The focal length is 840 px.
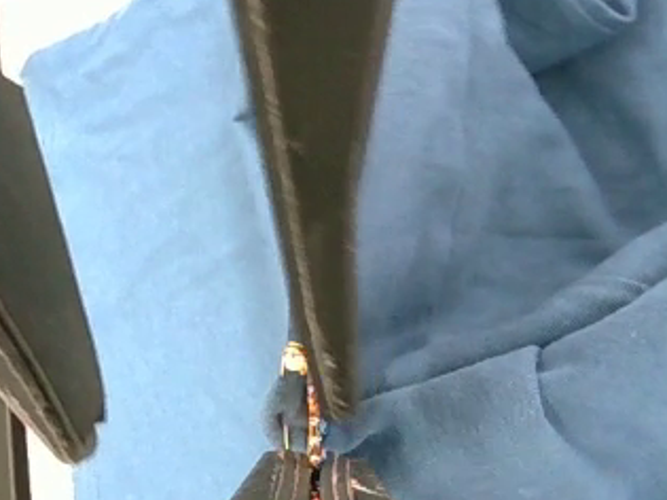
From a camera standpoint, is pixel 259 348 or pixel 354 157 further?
pixel 259 348

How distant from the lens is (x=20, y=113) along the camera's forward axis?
0.12 m

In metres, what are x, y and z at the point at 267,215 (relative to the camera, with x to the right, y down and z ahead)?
(-0.025, -0.013, 0.324)

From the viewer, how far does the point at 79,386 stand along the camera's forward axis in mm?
120

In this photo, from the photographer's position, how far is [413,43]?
0.19 m

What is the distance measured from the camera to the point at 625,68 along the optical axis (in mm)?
249

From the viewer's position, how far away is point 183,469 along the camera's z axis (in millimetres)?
332

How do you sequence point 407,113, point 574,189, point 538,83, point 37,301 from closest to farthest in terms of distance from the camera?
point 37,301, point 407,113, point 574,189, point 538,83

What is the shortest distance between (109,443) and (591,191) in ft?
0.77

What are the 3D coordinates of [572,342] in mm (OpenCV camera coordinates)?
(48, 19, 168)

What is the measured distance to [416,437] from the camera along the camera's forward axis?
160mm

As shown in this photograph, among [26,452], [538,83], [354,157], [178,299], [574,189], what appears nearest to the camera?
[354,157]

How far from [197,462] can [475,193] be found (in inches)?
7.11

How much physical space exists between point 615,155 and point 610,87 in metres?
0.02

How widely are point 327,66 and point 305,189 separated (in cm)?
1.4

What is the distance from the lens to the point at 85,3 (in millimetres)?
423

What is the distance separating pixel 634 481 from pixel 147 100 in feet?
0.94

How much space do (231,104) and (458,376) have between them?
21.0cm

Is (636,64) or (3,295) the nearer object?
(3,295)

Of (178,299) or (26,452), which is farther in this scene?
(26,452)

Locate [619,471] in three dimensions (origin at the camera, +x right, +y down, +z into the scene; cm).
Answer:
(5.5, 4.2, 15.6)

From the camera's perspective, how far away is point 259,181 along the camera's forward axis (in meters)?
0.33

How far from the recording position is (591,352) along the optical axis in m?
0.17
